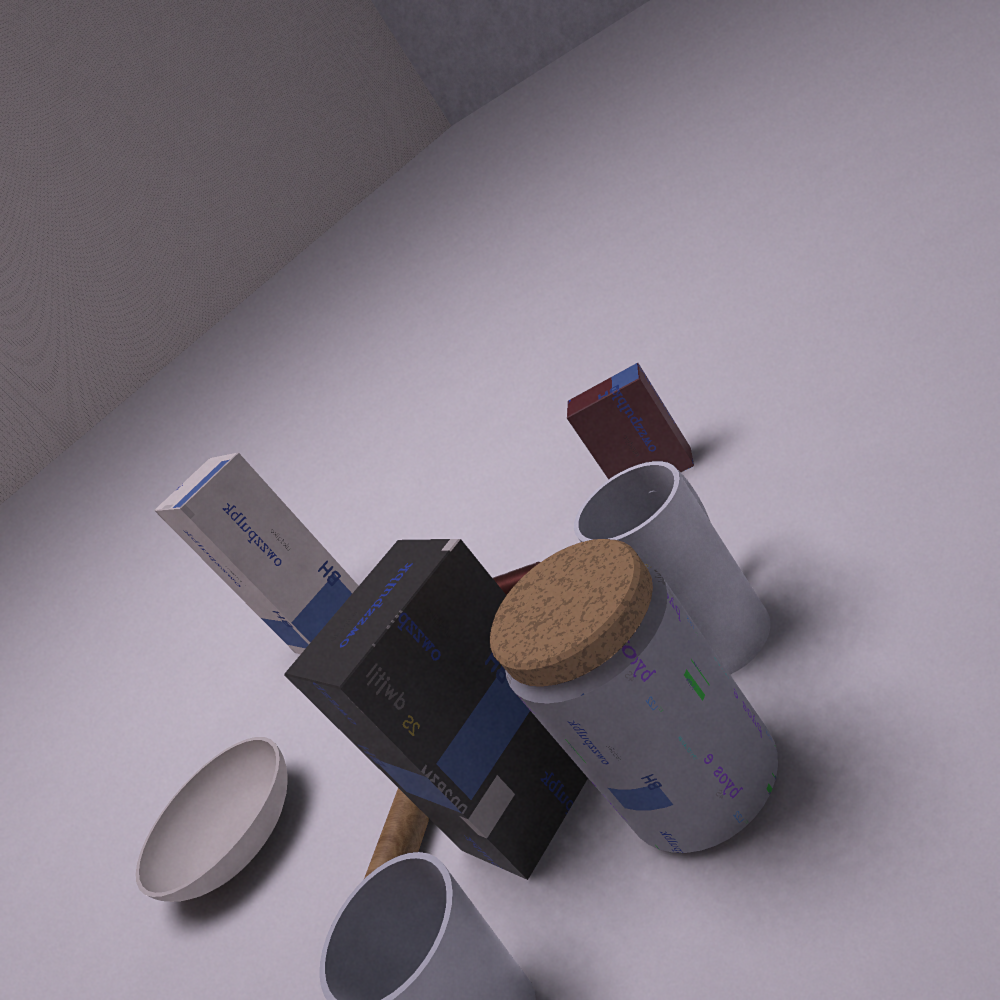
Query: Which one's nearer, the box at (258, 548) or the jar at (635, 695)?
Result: jar
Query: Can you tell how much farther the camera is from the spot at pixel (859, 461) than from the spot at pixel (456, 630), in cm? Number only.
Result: 13.0
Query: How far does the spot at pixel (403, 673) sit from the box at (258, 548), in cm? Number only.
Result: 37.8
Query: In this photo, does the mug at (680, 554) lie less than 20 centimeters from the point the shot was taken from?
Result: no
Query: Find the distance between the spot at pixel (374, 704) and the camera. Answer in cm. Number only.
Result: 41.3
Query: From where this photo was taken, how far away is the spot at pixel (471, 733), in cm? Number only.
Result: 44.8
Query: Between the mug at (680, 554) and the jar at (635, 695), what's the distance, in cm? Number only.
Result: 11.3
